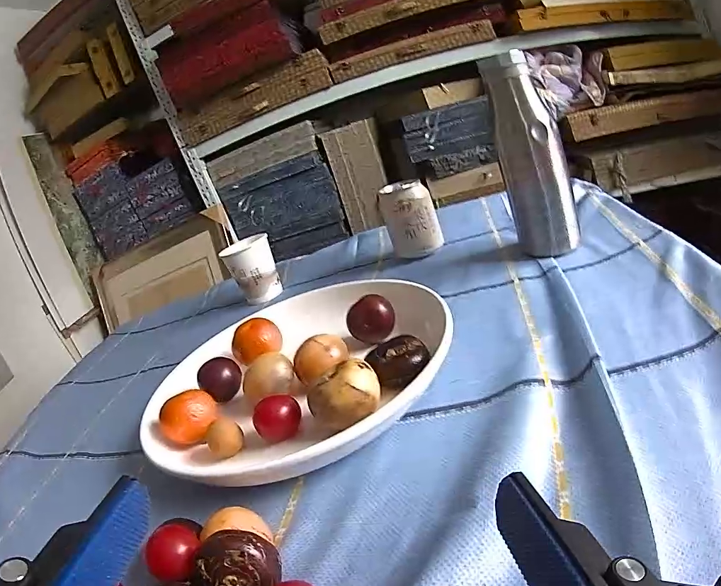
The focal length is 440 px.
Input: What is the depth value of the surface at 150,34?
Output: 1.201 m.
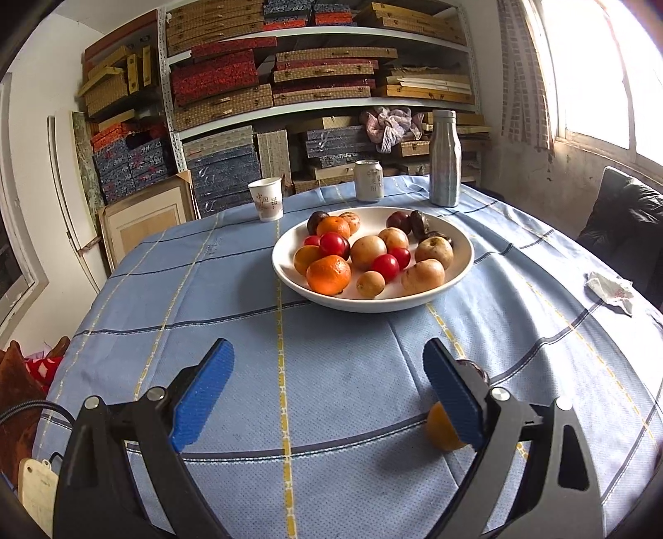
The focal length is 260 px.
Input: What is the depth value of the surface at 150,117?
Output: 1.144 m.
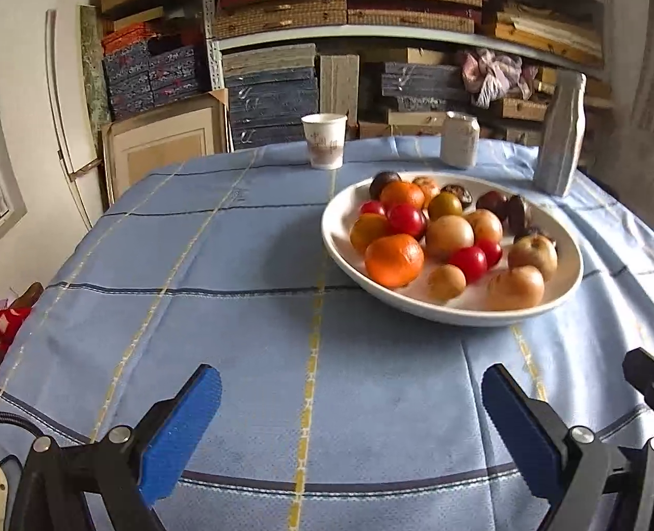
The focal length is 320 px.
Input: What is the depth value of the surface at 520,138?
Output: 1.144 m.
